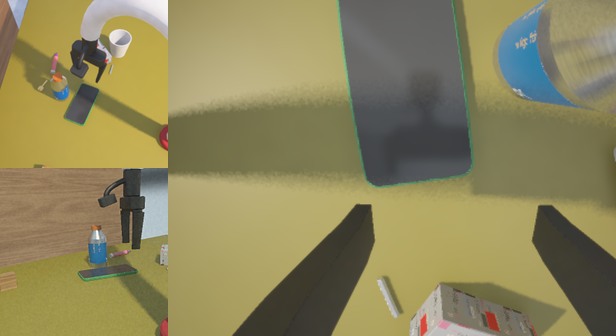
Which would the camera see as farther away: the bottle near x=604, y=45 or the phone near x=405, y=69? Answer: the phone
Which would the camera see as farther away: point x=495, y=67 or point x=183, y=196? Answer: point x=183, y=196
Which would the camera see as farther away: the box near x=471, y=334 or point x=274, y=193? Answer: point x=274, y=193
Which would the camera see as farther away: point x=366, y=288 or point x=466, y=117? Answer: point x=366, y=288
